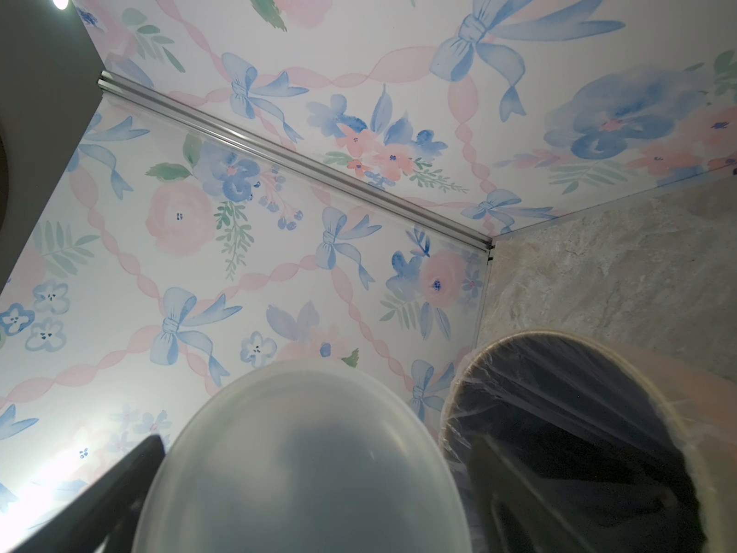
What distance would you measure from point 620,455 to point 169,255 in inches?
29.25

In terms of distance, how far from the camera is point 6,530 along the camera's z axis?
436 millimetres

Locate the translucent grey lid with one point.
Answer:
[304, 460]

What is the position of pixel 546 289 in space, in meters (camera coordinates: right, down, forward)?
(0.332, 0.023, 0.642)

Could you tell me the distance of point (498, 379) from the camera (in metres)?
0.361

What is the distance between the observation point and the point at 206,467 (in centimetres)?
8.1

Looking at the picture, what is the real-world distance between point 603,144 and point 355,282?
480mm

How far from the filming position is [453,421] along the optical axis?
0.368 metres

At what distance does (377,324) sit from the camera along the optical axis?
74.7 centimetres

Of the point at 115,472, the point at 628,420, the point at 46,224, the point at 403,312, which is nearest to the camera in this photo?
the point at 115,472

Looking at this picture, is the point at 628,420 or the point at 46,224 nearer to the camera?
the point at 628,420

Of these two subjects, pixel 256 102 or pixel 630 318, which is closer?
pixel 630 318

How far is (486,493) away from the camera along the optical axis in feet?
0.308

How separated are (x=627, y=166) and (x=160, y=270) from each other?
81.1cm

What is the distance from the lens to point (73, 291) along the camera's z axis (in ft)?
1.629

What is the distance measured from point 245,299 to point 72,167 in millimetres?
408

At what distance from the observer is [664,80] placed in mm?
398

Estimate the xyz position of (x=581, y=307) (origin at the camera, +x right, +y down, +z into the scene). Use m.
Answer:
(0.348, 0.048, 0.570)
